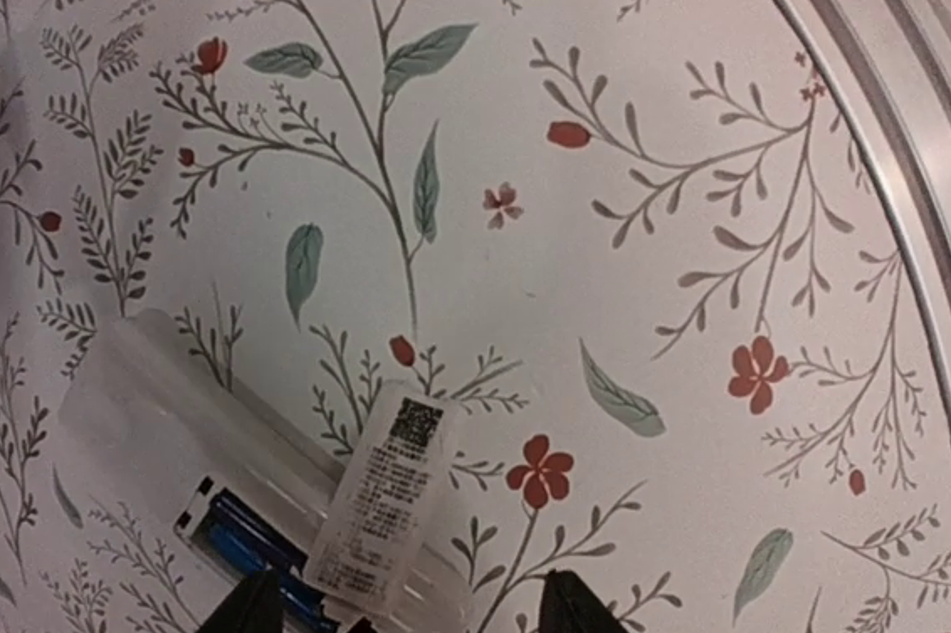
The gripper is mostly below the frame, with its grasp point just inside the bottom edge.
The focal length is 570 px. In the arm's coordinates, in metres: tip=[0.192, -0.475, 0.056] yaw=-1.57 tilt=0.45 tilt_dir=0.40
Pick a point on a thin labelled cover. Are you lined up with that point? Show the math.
Thin labelled cover: at (390, 492)
Going straight down, the gripper lands at: (451, 501)
Error right in the picture ≈ -0.013 m
Error up in the picture ≈ 0.007 m
Picture right, in the arm's axes = (cos(yaw), sin(yaw)) = (cos(-1.57), sin(-1.57)) = (0.001, -1.000)
Picture up, in the arm's axes = (-sin(yaw), cos(yaw)) = (1.000, 0.001)
Move = error right × picture right + error up × picture up = -0.013 × (0.001, -1.000) + 0.007 × (1.000, 0.001) = (0.007, 0.013) m
New position = tip + move = (0.192, -0.475) + (0.007, 0.013) = (0.199, -0.462) m
Distance to move = √(0.007² + 0.013²) = 0.015 m
Lined up (within 0.02 m)? 0.015 < 0.02, so yes
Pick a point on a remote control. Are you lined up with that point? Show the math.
Remote control: at (197, 425)
Going straight down, the gripper lands at: (451, 501)
Error right in the picture ≈ -0.063 m
Error up in the picture ≈ 0.021 m
Picture right, in the arm's axes = (cos(yaw), sin(yaw)) = (cos(-1.57), sin(-1.57)) = (0.001, -1.000)
Picture up, in the arm's axes = (-sin(yaw), cos(yaw)) = (1.000, 0.001)
Move = error right × picture right + error up × picture up = -0.063 × (0.001, -1.000) + 0.021 × (1.000, 0.001) = (0.021, 0.063) m
New position = tip + move = (0.192, -0.475) + (0.021, 0.063) = (0.213, -0.412) m
Distance to move = √(0.021² + 0.063²) = 0.066 m
Lined up (within 0.02 m)? 0.066 ≥ 0.02, so no
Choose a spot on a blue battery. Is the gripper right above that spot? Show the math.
Blue battery: at (261, 543)
Going straight down, the gripper lands at: (451, 501)
Error right in the picture ≈ -0.046 m
Error up in the picture ≈ -0.008 m
Picture right, in the arm's axes = (cos(yaw), sin(yaw)) = (cos(-1.57), sin(-1.57)) = (0.001, -1.000)
Picture up, in the arm's axes = (-sin(yaw), cos(yaw)) = (1.000, 0.001)
Move = error right × picture right + error up × picture up = -0.046 × (0.001, -1.000) + (-0.008) × (1.000, 0.001) = (-0.008, 0.046) m
New position = tip + move = (0.192, -0.475) + (-0.008, 0.046) = (0.184, -0.429) m
Distance to move = √((-0.008)² + 0.046²) = 0.047 m
Lined up (within 0.02 m)? 0.047 ≥ 0.02, so no
